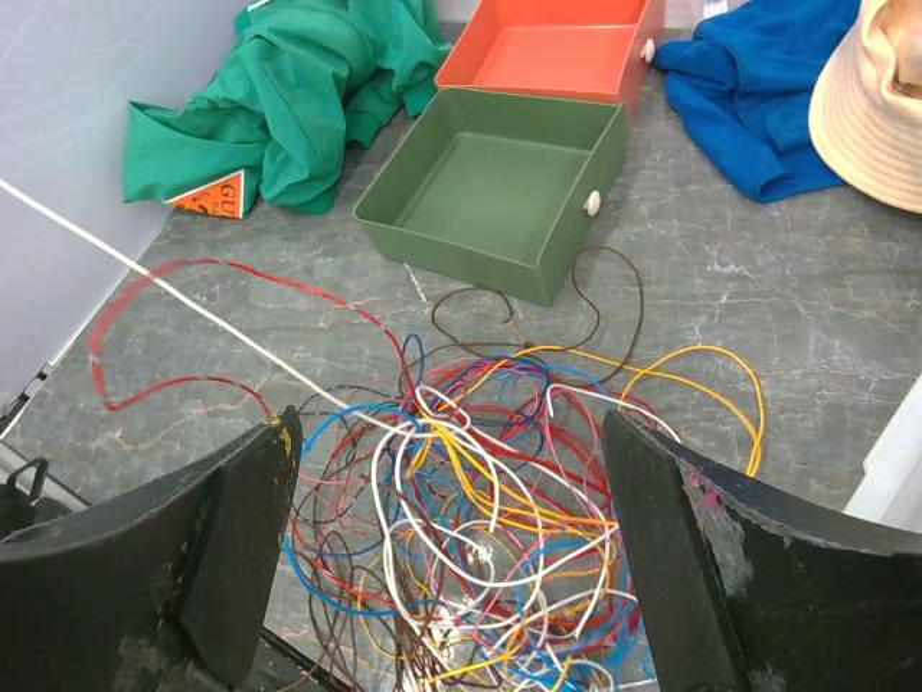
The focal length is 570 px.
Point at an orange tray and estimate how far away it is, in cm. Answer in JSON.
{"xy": [562, 49], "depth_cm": 64.3}
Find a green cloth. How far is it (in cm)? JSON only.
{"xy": [270, 118], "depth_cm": 55.2}
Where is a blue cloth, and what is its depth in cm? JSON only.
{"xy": [741, 80], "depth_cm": 50.0}
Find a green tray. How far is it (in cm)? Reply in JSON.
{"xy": [481, 202], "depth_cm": 56.3}
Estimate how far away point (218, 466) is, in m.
0.10
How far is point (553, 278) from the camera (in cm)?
47.0
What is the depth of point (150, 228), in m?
0.74
